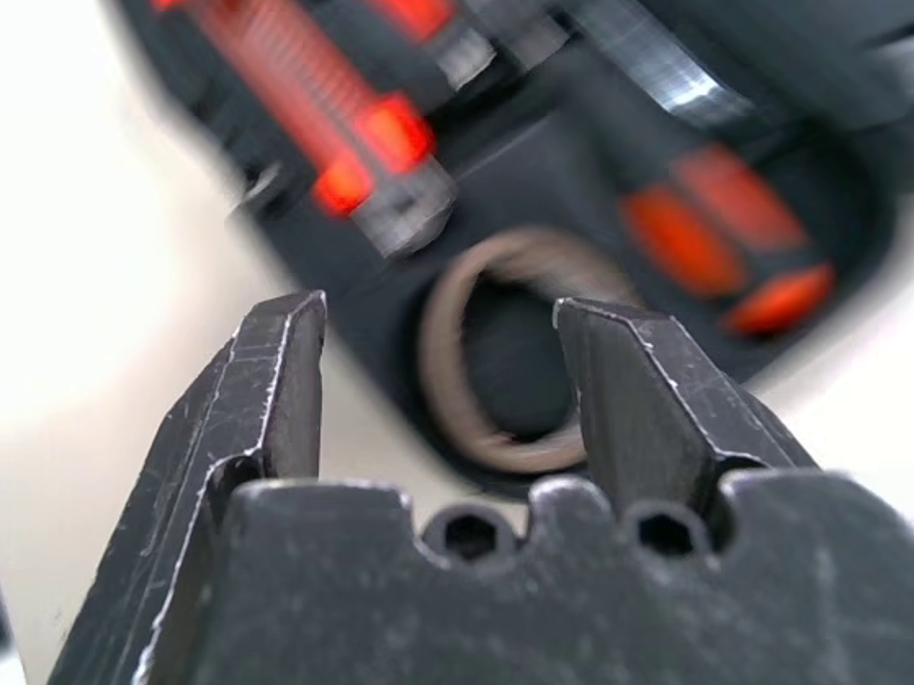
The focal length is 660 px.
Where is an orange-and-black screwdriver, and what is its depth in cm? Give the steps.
Position in the image: (713, 226)
Edges: (573, 94), (808, 314)
Span in pixels = √((808 − 573)² + (314 − 94)²) = 322 px
Actual span ≈ 7.9 cm
Depth = focal length × actual span / span in pixels = 660 × 7.9 / 322 = 16.2 cm
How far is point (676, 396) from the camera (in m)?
0.070
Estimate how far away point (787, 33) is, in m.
0.170
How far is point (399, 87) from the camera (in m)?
0.181
